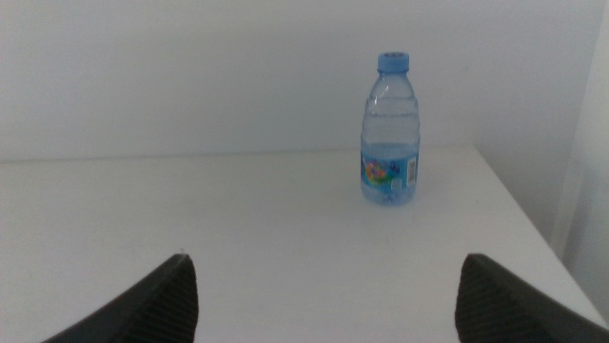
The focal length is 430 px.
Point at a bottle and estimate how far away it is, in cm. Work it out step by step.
Position in the image: (390, 125)
Endpoints: (390, 52), (390, 204)
Span in pixels = 204 - 52 = 152 px
Physical span ~ 16.9 cm
Depth = focal length * physical span / span in pixels = 430 * 16.9 / 152 = 47.8 cm
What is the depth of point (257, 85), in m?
0.620
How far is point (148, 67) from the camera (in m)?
0.610
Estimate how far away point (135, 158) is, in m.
0.662
